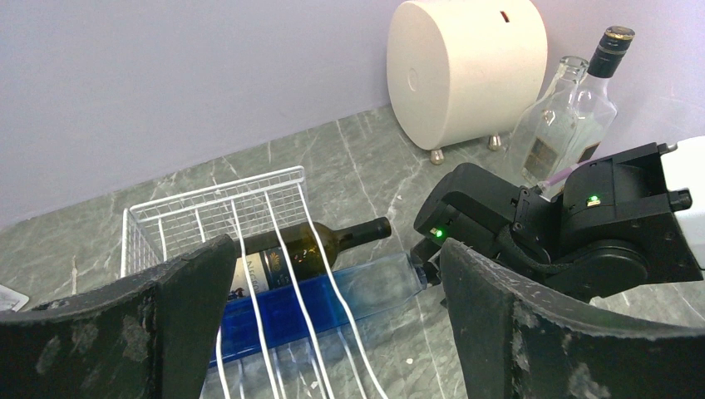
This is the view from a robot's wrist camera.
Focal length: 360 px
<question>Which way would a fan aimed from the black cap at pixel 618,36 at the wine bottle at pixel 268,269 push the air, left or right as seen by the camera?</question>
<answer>left</answer>
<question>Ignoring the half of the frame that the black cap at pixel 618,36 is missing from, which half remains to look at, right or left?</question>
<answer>right</answer>
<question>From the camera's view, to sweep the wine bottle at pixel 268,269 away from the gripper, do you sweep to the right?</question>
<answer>no</answer>
